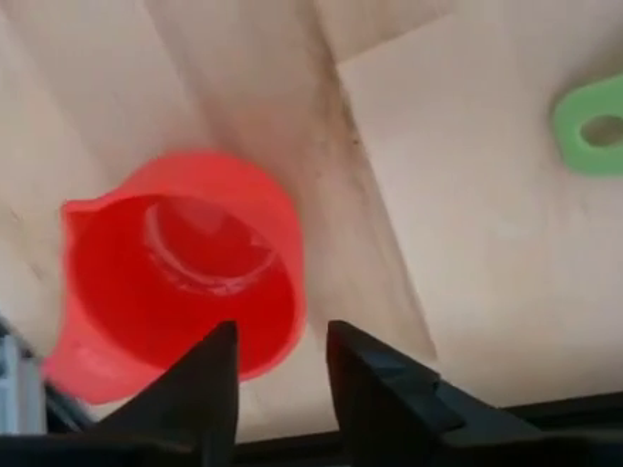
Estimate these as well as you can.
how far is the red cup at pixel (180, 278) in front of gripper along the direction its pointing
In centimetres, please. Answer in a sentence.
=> The forward distance from the fingertips along the gripper's pointing direction to the red cup at pixel (180, 278) is 7.2 cm.
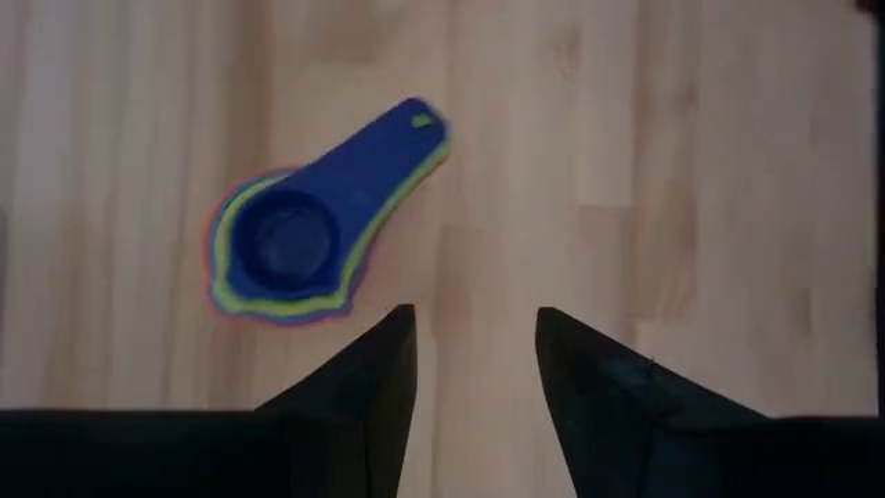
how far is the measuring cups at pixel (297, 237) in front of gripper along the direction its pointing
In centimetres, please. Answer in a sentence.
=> The forward distance from the fingertips along the gripper's pointing direction to the measuring cups at pixel (297, 237) is 11.8 cm.
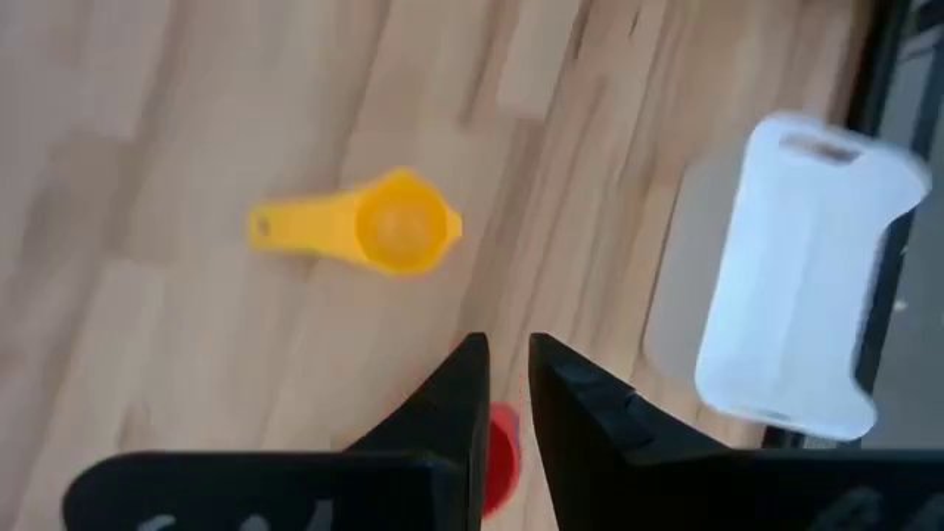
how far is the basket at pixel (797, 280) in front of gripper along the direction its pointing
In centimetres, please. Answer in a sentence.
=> The forward distance from the fingertips along the gripper's pointing direction to the basket at pixel (797, 280) is 27.1 cm.
